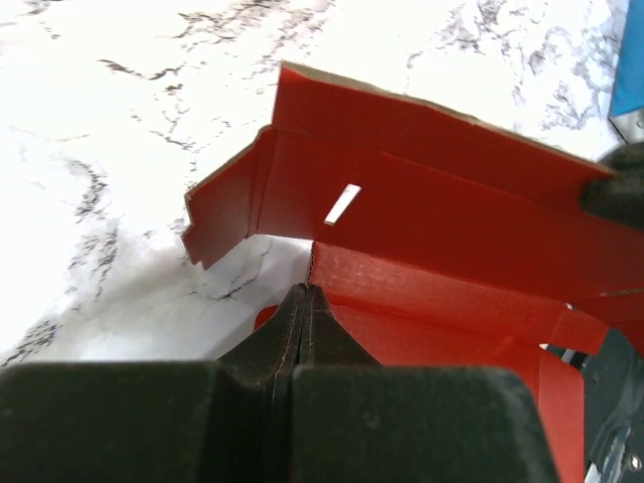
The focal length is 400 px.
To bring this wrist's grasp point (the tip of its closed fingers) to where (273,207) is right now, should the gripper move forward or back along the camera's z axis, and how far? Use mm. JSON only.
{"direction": "back", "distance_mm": 19}

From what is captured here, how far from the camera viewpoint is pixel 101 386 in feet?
0.11

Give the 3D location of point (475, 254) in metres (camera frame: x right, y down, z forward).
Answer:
(0.055, 0.003, 0.143)

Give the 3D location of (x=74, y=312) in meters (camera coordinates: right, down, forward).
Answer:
(-0.082, 0.022, 0.128)

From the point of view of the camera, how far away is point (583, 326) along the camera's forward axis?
18.6 cm

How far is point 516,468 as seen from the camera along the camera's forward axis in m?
0.03

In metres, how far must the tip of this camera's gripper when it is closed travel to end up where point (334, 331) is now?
0.05

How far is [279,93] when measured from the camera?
3.02 inches

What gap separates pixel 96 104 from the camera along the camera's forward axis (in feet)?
0.46

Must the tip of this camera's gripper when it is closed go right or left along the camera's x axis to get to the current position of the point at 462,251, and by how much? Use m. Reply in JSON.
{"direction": "right", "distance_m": 0.056}

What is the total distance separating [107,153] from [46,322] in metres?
0.06

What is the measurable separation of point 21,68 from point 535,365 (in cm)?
23.7

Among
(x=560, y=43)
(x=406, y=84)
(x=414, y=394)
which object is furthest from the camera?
(x=560, y=43)

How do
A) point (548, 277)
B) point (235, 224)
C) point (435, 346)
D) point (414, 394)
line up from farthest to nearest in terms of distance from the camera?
point (435, 346)
point (548, 277)
point (235, 224)
point (414, 394)

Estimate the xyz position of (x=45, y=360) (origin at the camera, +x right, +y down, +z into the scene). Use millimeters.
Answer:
(-88, 36, 123)

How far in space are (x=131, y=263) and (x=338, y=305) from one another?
8.3cm

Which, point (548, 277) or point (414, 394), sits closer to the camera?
point (414, 394)

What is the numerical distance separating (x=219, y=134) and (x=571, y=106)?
0.969 feet

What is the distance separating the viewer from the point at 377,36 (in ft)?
0.71

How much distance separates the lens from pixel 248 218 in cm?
13.4

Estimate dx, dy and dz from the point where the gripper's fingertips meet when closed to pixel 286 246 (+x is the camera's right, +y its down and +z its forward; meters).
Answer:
(-0.010, -0.019, 0.021)

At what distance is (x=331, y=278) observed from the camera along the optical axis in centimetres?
16.5

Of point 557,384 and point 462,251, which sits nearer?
point 462,251

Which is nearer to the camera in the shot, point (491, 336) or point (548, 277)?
point (548, 277)

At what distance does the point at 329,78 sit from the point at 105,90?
110mm

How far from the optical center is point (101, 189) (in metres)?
0.14

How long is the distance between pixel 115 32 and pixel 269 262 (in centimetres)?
10.5
